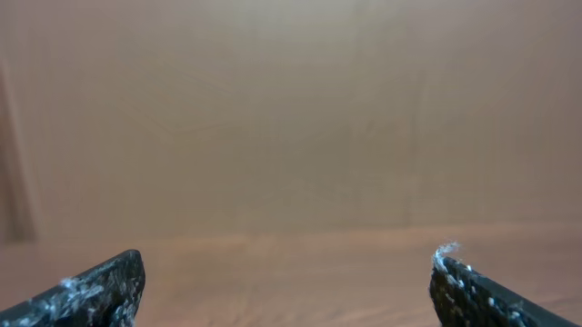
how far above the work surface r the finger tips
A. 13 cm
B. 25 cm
B. 25 cm
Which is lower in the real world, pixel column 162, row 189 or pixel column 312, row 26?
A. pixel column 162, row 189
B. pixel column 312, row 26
A. pixel column 162, row 189
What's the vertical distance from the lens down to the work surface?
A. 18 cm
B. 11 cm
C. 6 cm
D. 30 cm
D. 30 cm
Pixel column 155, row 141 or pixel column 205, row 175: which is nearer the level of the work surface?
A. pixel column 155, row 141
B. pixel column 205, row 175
B. pixel column 205, row 175
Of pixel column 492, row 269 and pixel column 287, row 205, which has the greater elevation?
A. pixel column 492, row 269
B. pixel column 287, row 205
B. pixel column 287, row 205
